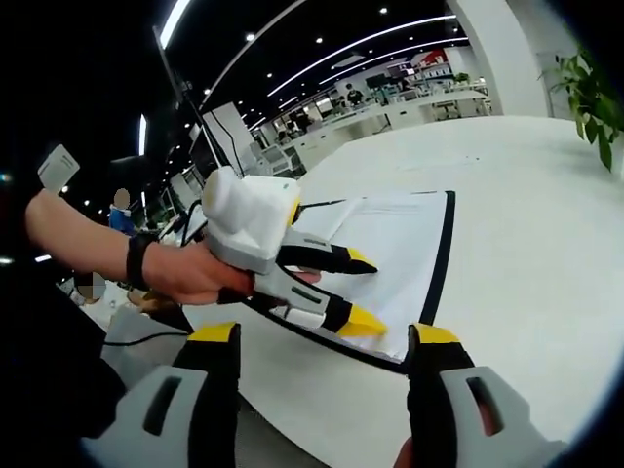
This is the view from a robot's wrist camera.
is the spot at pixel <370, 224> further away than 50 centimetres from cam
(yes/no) No
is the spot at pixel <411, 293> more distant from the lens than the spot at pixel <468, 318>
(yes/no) Yes
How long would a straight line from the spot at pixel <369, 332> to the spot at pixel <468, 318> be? 10.4 centimetres
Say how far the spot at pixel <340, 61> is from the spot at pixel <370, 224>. 613.9 centimetres
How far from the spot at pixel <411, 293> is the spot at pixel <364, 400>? 12.1 centimetres
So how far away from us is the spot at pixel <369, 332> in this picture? 17.5 centimetres
